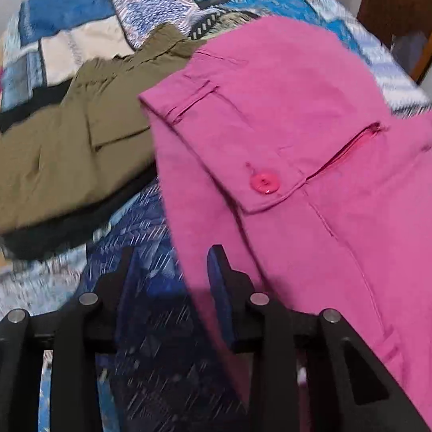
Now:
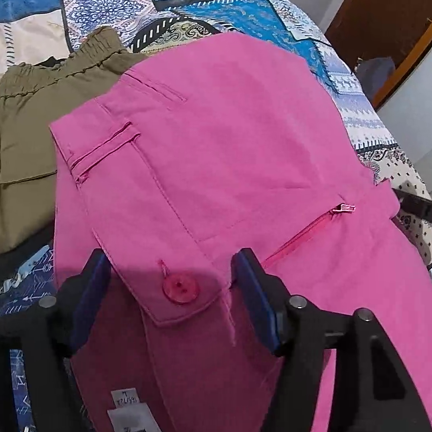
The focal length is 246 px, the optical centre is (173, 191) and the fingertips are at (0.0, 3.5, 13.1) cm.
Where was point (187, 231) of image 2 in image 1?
[266, 143]
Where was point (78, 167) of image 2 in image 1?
[173, 113]
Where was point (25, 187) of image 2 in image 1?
[117, 146]
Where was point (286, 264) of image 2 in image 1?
[342, 166]
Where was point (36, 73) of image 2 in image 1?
[110, 65]
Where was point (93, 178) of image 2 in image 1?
[187, 118]
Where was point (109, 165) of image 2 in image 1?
[198, 108]
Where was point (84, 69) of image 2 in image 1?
[156, 56]
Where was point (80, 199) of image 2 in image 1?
[176, 136]
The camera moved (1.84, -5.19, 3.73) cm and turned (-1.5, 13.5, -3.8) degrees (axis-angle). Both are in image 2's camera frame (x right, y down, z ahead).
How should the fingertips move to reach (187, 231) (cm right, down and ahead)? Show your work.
In image 1: (266, 143)
Lens distortion: small
With the camera's turn undone = (266, 143) rotated by (1.5, -13.5, 3.8) degrees = (207, 143)
Disparity in y = 143 - 231 = -88 px
Pixels from centre = 143 - 191 = -48 px
Depth = (focal length · move down - pixels from centre · move ahead) / disparity = (246 · (-5.19) - (-48) · 3.73) / (-88) = (-1276.74 - (-179.04)) / (-88) = -1097.7 / (-88) = 12.5 cm
Right of the camera = (x - centre x) · depth / focal length = (187 - 173) · 12.5 / 246 = 0.7 cm
Down from the camera = (y - centre y) · depth / focal length = (231 - 191) · 12.5 / 246 = 2.0 cm
Offset = (right, down, depth) - fingertips = (0.7, 2.0, 12.5) - (0.0, 3.5, 13.1) = (0.7, -1.5, -0.6) cm
Would closing now pinch that exact spot? maybe
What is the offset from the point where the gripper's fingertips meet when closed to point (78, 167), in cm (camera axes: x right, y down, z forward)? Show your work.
In image 1: (173, 113)
Lens distortion: small
With the camera's turn undone = (173, 113) rotated by (1.5, -13.5, 3.8) degrees = (119, 102)
Disparity in y = 102 - 167 = -65 px
Pixels from centre = 102 - 191 = -89 px
Depth = (focal length · move down - pixels from centre · move ahead) / disparity = (246 · (-5.19) - (-89) · 3.73) / (-65) = (-1276.74 - (-331.97)) / (-65) = -944.77 / (-65) = 14.5 cm
Right of the camera ≈ -5.9 cm
Down from the camera ≈ -1.5 cm
Offset = (right, down, depth) - fingertips = (-5.9, -1.5, 14.5) - (0.0, 3.5, 13.1) = (-5.9, -5.0, 1.4) cm
Would closing now pinch that exact spot? no
